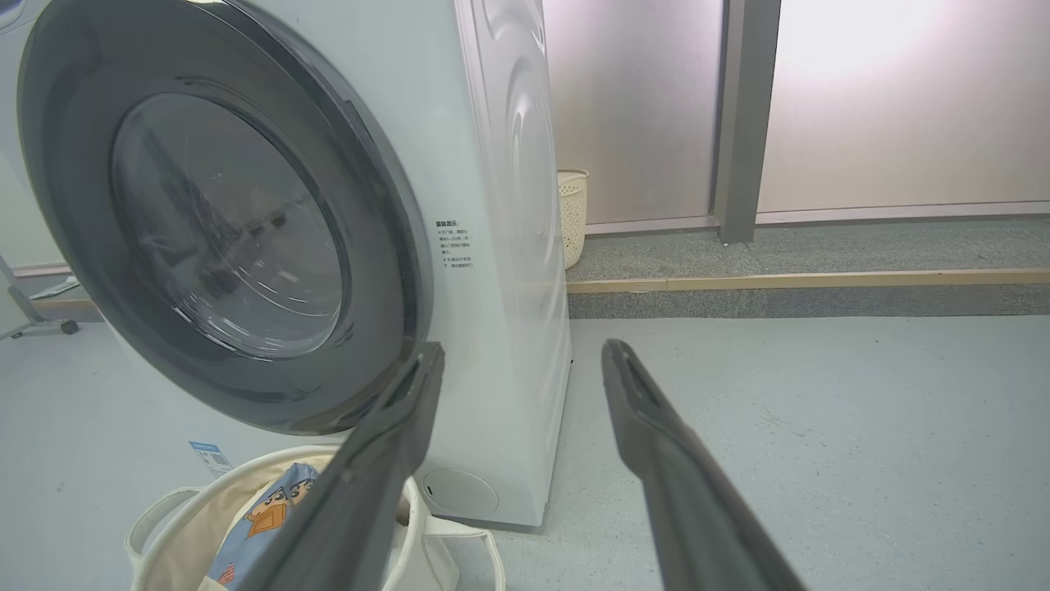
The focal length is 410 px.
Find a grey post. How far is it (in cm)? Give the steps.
Location: (741, 122)
Edges: (717, 119), (768, 122)
Span in pixels = sqrt((768 - 717)^2 + (122 - 119)^2) = 51 px
Real span ≈ 13.1 cm
Distance = focal length * real span / span in pixels = 410 * 13.1 / 51 = 105.3 cm
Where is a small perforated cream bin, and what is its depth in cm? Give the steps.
Location: (572, 215)
Edges: (572, 169), (572, 267)
Span in pixels = 267 - 169 = 98 px
Real span ≈ 26.6 cm
Distance = focal length * real span / span in pixels = 410 * 26.6 / 98 = 111.3 cm
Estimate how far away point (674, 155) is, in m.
1.217
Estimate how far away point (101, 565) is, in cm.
64.0
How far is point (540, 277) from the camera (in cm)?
58.0
